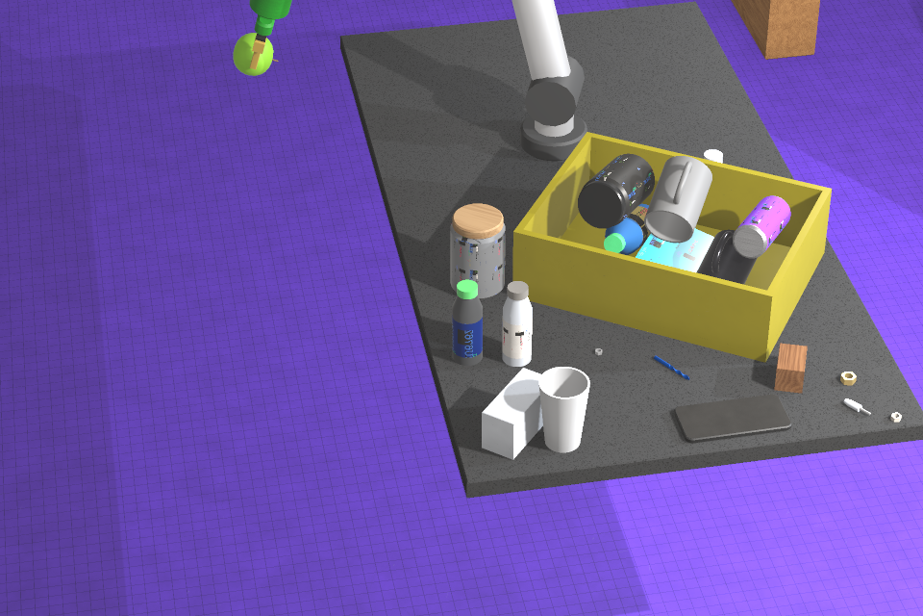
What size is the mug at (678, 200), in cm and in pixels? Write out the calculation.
True size ≈ 13.8 cm
Edge pixels: (663, 240), (694, 158)
Apparent size = √((694 − 663)² + (240 − 158)²) = 88 px
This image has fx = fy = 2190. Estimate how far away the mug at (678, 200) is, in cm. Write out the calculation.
Depth = focal length × true size / apparent size = 2190 × 13.8 / 88 = 343.4 cm
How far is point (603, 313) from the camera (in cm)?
326.0
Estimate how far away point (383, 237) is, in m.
4.616
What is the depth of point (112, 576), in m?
3.804
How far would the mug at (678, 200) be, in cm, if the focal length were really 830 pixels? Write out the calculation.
Depth = focal length × true size / apparent size = 830 × 13.8 / 88 = 130.2 cm
